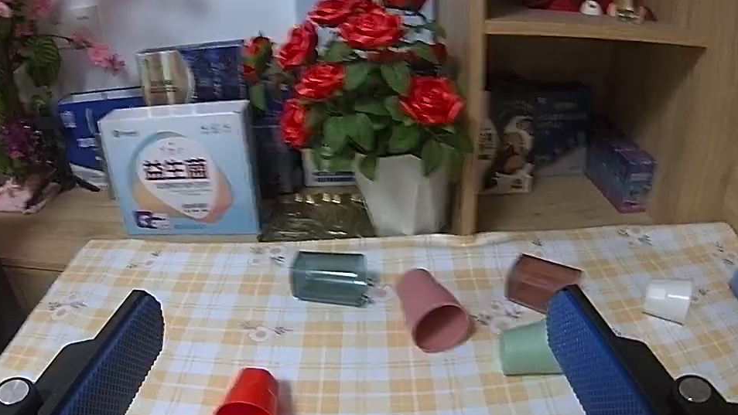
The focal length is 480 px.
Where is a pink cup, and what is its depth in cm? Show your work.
Position in the image: (439, 322)
Endpoints: (405, 322), (454, 297)
Size in the image = sqrt((454 - 405)^2 + (322 - 297)^2) = 55 px
Real size ≈ 6.4 cm
Distance from the camera = focal length * real size / size in the image = 480 * 6.4 / 55 = 55.9 cm
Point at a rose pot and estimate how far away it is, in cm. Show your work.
Position in the image: (404, 200)
Endpoints: (364, 198), (449, 191)
Size in the image = sqrt((449 - 364)^2 + (198 - 191)^2) = 85 px
Real size ≈ 13.7 cm
Distance from the camera = focal length * real size / size in the image = 480 * 13.7 / 85 = 77.4 cm
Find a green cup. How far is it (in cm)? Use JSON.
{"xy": [524, 347], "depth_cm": 46.8}
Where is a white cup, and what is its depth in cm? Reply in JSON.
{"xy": [666, 297], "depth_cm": 51.3}
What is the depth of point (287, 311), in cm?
61.8
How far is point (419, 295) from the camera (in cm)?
55.3
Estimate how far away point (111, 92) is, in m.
1.01
